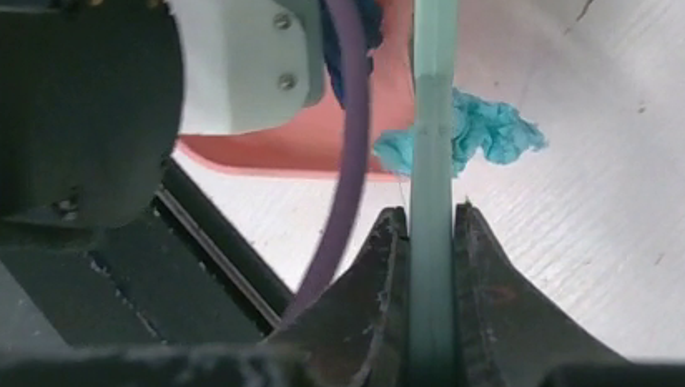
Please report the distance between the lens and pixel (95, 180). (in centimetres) about 15.5 centimetres
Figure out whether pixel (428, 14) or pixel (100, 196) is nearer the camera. pixel (428, 14)
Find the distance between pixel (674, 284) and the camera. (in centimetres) about 33.0 centimetres
